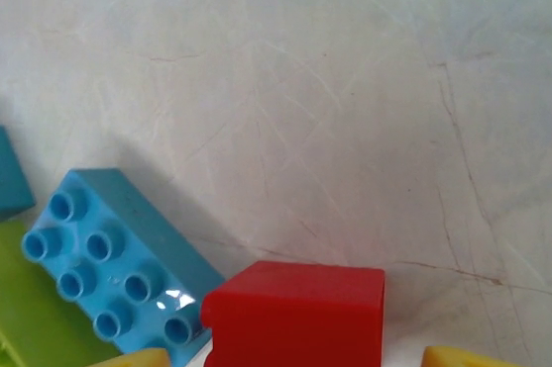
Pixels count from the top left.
Prompt: Looking at this picture, how long is the blue brick located at [115, 269]? Roughly is fine.
Response: 0.06 m

Prompt: What's the grasp width for the blue brick located at [115, 269]? Roughly is fine.
Response: 0.04 m

Prompt: closest to cam between the small red block located at [297, 347] and the blue brick located at [115, 269]?
Response: the small red block

